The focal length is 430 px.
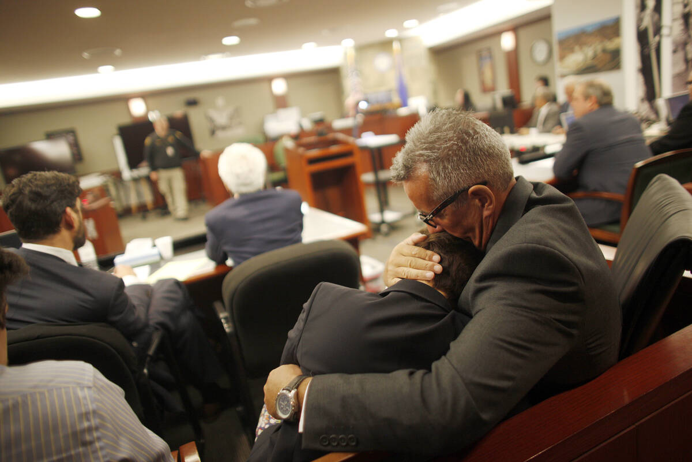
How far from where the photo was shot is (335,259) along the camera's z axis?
1574 mm

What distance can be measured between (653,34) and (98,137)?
990 centimetres

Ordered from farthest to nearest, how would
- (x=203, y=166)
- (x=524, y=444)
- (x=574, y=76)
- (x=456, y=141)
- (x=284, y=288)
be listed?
(x=203, y=166)
(x=574, y=76)
(x=284, y=288)
(x=456, y=141)
(x=524, y=444)

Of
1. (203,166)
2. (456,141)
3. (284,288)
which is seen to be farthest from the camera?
(203,166)

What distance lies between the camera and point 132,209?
9211 millimetres

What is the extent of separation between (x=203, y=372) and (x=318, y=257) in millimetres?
1085

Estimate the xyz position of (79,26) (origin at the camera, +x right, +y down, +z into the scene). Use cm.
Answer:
(-272, -208, 436)

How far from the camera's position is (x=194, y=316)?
2.23 meters

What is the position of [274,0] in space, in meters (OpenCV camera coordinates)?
(-0.76, -2.44, 4.53)

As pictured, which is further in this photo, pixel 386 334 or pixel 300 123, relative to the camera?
pixel 300 123

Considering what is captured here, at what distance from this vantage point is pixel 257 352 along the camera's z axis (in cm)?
176

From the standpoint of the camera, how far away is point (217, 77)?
382 inches

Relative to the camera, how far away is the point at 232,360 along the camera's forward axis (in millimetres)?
1942

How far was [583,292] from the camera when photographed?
795 millimetres

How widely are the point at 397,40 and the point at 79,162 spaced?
763 centimetres

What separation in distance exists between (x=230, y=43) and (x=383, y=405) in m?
7.16

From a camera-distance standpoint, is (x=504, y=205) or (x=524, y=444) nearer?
(x=524, y=444)

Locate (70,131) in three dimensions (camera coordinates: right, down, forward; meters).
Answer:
(-5.80, -2.08, 8.98)

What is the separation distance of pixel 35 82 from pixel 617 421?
10.1 meters

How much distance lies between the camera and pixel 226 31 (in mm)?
5859

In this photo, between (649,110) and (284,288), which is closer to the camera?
(284,288)

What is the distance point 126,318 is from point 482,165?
56.9 inches

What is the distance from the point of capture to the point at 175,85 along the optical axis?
9.44 meters
